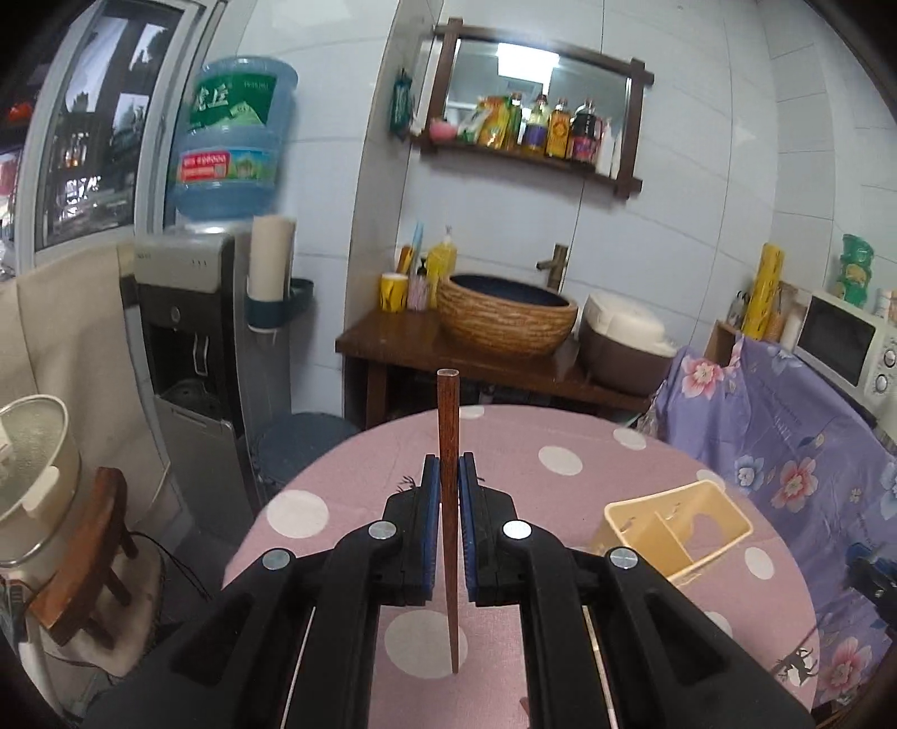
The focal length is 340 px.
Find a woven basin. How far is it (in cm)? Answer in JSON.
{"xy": [499, 314], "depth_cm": 75.1}
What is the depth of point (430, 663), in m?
0.210
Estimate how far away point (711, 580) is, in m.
0.284
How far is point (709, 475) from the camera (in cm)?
48.7
